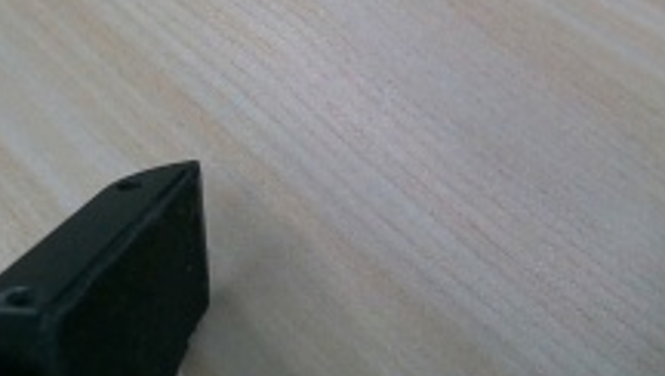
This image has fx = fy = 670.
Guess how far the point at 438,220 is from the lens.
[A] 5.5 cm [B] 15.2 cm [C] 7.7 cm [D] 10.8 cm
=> D
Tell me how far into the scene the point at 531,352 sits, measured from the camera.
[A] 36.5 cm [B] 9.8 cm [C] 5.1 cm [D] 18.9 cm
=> B
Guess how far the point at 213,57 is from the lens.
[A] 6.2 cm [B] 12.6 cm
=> B
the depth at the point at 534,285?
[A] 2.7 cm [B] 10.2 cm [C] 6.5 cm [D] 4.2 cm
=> B
